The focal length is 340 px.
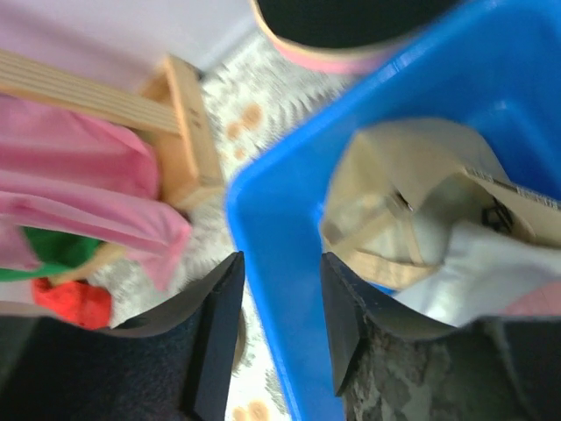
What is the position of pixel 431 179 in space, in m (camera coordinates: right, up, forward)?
(0.108, 0.026, 0.249)

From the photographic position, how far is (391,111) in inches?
11.73

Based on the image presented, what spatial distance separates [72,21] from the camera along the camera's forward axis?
449 mm

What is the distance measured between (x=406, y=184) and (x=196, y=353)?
237 mm

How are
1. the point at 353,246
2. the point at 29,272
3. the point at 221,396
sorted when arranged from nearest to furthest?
the point at 221,396 → the point at 353,246 → the point at 29,272

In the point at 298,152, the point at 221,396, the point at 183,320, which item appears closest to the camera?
the point at 183,320

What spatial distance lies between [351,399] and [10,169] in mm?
556

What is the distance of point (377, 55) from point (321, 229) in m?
0.18

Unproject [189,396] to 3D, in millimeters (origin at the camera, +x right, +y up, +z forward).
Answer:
(-19, -36, 67)

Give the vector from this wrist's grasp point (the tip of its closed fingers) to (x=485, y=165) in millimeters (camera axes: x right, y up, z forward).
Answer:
(141, 53, 88)

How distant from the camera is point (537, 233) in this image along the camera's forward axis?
233 mm

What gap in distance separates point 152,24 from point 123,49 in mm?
65

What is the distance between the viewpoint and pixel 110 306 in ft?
2.37

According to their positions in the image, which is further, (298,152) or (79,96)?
(79,96)

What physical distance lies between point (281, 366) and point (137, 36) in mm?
489

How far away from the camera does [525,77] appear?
0.27 meters

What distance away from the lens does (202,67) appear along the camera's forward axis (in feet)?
1.92

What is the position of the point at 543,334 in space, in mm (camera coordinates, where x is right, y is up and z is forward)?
(25, -12, 33)

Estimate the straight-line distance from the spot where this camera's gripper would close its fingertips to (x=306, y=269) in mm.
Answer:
240

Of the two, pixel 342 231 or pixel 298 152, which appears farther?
pixel 342 231

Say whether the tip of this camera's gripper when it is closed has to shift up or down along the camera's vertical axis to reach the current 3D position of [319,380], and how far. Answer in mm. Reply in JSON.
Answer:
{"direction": "down", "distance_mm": 139}

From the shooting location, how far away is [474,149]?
24.4 centimetres

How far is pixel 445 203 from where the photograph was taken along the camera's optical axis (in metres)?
0.32

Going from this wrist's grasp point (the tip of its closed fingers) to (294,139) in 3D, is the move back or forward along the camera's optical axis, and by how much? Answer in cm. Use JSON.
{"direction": "forward", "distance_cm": 15.7}

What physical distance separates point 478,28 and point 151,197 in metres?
0.54

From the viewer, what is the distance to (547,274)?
22.7 centimetres

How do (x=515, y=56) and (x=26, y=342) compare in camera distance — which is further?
(x=515, y=56)
